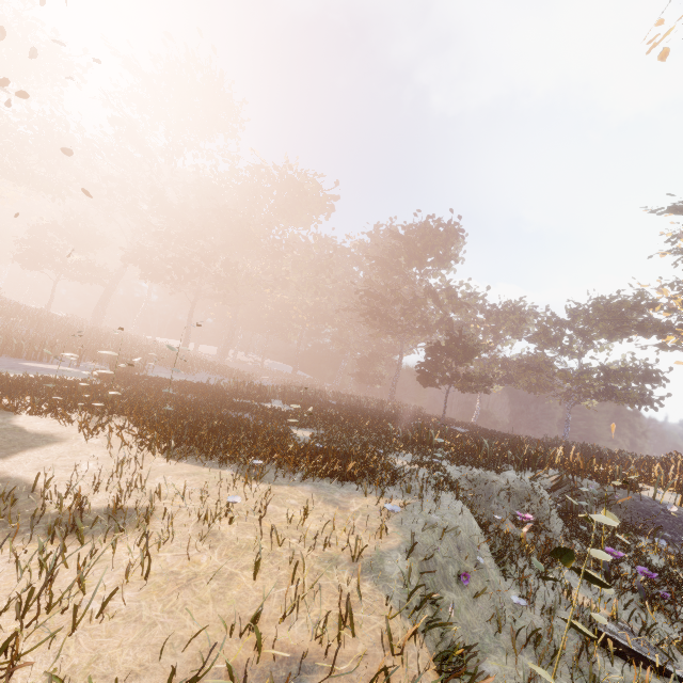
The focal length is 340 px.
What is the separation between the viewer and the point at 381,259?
47125 millimetres

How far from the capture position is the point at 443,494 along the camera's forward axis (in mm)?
7641

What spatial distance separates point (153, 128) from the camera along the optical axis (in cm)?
4884

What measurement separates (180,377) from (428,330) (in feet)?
94.1

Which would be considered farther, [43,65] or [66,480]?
[43,65]

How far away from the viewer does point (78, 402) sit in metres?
8.98

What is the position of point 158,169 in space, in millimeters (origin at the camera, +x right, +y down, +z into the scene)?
(-22660, -21339, 42281)

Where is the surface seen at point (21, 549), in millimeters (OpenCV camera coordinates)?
(-3477, 2258, 3715)

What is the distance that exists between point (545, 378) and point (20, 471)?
159 ft

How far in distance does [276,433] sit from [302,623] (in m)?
7.06

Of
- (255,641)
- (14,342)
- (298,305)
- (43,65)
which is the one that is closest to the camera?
(255,641)

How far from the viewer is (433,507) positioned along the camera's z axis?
21.4ft

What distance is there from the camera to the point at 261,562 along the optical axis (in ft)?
12.8

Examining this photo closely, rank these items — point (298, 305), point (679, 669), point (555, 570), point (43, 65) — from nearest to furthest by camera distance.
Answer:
point (679, 669)
point (555, 570)
point (43, 65)
point (298, 305)

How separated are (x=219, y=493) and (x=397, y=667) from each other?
3340 millimetres

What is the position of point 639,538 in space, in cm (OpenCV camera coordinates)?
(968, 639, 1109)

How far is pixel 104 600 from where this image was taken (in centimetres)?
307

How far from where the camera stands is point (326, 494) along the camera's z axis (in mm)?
6219

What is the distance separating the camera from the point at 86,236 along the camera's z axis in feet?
144

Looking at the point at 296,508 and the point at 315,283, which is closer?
the point at 296,508

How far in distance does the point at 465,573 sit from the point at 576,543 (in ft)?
19.6

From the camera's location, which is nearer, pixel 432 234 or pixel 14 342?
pixel 14 342

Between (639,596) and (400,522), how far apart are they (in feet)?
17.0
